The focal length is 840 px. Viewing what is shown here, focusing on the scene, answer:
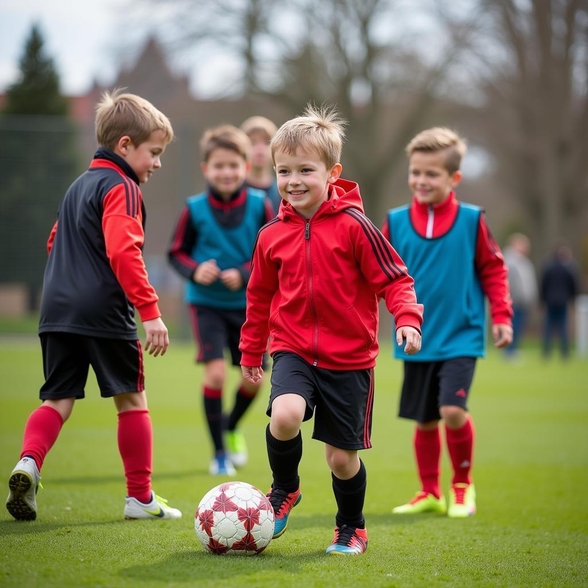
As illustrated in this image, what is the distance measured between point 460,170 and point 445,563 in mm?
2506

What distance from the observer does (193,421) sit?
839cm

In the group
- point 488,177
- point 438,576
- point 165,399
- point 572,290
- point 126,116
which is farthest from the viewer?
point 488,177

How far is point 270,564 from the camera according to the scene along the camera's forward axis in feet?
10.9

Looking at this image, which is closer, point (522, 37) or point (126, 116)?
point (126, 116)

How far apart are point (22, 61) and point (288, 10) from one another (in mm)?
13386

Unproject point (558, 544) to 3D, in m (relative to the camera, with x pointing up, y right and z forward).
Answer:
(-1.21, 1.28, 4.06)

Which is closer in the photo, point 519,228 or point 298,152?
point 298,152

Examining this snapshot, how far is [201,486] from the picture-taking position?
5227 millimetres

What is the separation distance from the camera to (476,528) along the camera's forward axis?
4.37 metres

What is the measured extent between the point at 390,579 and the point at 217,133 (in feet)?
12.0

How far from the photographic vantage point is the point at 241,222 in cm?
608

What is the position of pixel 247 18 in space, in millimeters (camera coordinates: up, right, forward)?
(8073, -1355, 24641)

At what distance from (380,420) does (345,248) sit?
545 cm

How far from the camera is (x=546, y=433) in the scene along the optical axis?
8.01 metres

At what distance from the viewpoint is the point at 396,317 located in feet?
11.6

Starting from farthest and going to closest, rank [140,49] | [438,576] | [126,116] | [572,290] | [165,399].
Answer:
[140,49]
[572,290]
[165,399]
[126,116]
[438,576]

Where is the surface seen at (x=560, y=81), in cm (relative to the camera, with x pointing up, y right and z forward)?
(652, 818, 2583)

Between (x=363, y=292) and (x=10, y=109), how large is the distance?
31.7 metres

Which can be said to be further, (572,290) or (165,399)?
(572,290)

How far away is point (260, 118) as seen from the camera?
23.2 feet

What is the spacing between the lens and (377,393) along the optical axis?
10820mm

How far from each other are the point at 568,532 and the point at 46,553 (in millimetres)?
2607
